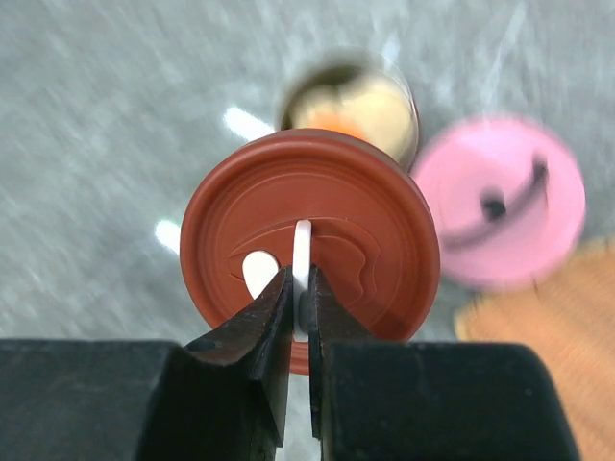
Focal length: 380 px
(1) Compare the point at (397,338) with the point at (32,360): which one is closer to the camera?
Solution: Closer: the point at (32,360)
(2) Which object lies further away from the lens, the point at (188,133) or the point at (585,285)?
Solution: the point at (188,133)
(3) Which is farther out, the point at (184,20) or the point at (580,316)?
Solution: the point at (184,20)
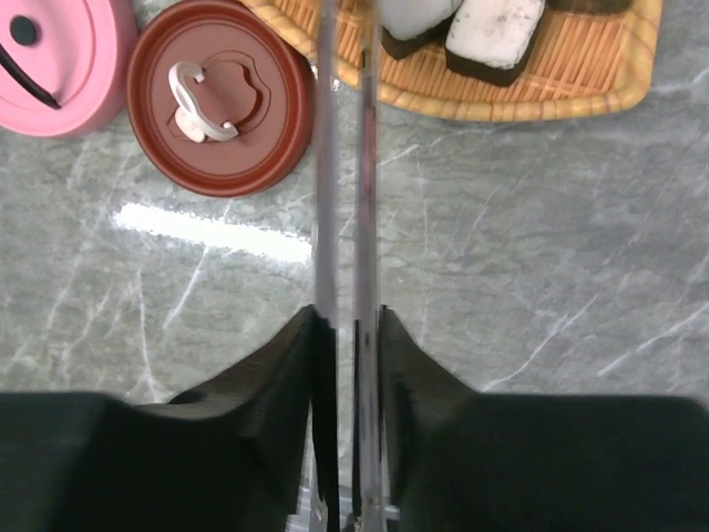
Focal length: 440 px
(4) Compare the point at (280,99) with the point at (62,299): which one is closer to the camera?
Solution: Closer: the point at (280,99)
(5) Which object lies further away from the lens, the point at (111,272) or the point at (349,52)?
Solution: the point at (111,272)
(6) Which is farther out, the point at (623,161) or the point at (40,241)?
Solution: the point at (40,241)
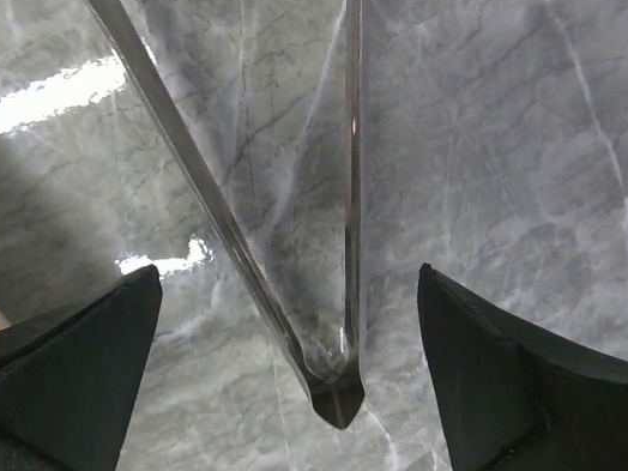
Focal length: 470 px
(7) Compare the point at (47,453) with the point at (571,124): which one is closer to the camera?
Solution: Closer: the point at (47,453)
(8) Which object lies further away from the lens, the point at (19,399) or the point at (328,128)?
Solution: the point at (328,128)
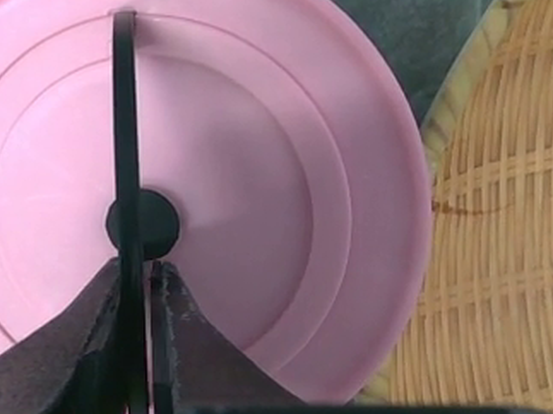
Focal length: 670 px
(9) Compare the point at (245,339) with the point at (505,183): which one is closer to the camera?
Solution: Closer: the point at (245,339)
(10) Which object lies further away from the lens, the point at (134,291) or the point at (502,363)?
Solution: the point at (502,363)
